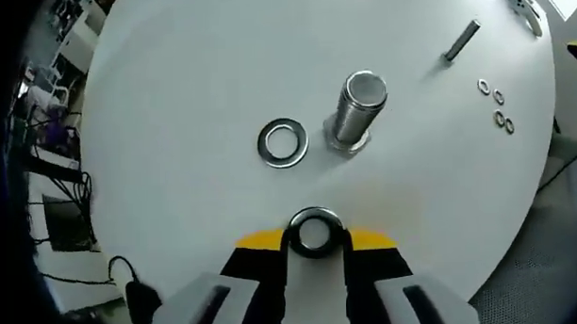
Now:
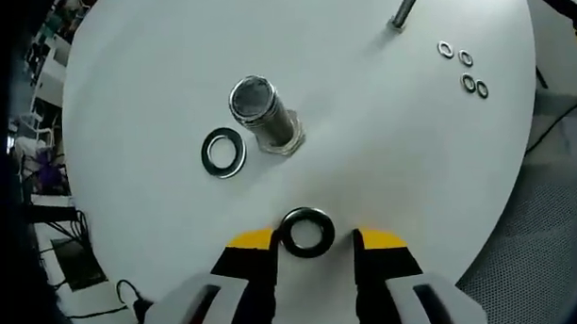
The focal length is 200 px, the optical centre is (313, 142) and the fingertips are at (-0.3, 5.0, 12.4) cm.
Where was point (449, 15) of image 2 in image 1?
[488, 56]
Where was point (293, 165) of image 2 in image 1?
[354, 166]
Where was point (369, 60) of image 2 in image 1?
[423, 85]
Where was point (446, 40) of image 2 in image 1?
[485, 79]
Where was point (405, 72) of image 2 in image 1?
[451, 101]
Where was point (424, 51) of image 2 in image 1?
[466, 85]
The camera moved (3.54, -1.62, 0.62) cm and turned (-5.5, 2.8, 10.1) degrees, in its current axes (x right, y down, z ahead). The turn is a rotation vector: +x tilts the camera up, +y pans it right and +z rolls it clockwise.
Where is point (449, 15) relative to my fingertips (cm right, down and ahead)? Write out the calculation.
In image 1: (488, 56)
Lens distortion: too large to triangulate
Estimated depth ≈ 15.6 cm
Right of the camera ≈ 15.9 cm
Down from the camera ≈ -14.8 cm
From the fingertips = (right, down, depth) - fingertips = (15.9, -14.8, 15.6) - (-0.3, 5.0, 12.4) = (16.2, -19.8, 3.2) cm
Between the fingers? no
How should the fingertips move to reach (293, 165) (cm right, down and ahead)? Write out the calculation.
In image 1: (354, 166)
Lens distortion: small
With the camera's turn undone = (354, 166) rotated by (5.5, -2.8, -10.1) degrees = (346, 140)
Parallax in x = 346 - 293 = 53 px
Pixels from centre = 346 - 313 = 33 px
Depth = (focal length * move right - pixels from centre * move ahead) / parallax = (200 * 3.54 - 33 * 0.62) / 53 = (708 - 20.46) / 53 = 687.54 / 53 = 13.0 cm
Right of the camera = (x - centre x) * depth / focal length = (293 - 313) * 13.0 / 200 = -1.3 cm
Down from the camera = (y - centre y) * depth / focal length = (165 - 142) * 13.0 / 200 = 1.5 cm
From the fingertips = (right, down, depth) - fingertips = (-1.3, 1.5, 13.0) - (-0.3, 5.0, 12.4) = (-1.0, -3.5, 0.6) cm
Between the fingers? no
